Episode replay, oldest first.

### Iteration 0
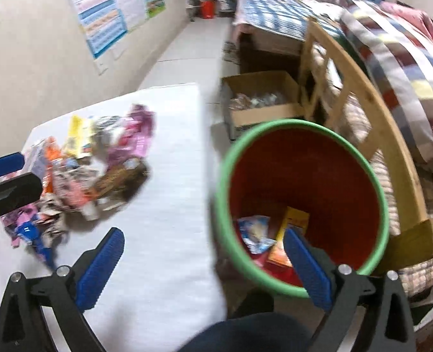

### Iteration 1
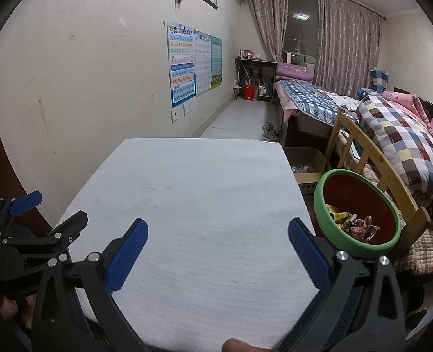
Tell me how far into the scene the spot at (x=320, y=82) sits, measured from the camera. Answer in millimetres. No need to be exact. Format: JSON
{"answer_mm": 2290}

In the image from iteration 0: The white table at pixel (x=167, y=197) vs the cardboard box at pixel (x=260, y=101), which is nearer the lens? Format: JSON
{"answer": "white table"}

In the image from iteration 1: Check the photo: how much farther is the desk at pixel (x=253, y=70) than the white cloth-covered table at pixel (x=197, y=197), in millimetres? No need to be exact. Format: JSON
{"answer_mm": 2176}

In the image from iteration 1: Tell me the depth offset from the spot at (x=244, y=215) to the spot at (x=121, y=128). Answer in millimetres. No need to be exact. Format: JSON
{"answer_mm": 361}

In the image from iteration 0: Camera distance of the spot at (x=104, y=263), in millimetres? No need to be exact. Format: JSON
{"answer_mm": 78}

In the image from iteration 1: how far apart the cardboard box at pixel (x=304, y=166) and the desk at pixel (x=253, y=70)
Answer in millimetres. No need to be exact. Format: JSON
{"answer_mm": 2354}

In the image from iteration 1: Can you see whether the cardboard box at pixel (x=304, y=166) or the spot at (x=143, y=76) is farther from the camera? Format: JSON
{"answer": "cardboard box at pixel (x=304, y=166)"}

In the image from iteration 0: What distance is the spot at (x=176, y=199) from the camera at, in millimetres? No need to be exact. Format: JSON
{"answer_mm": 260}

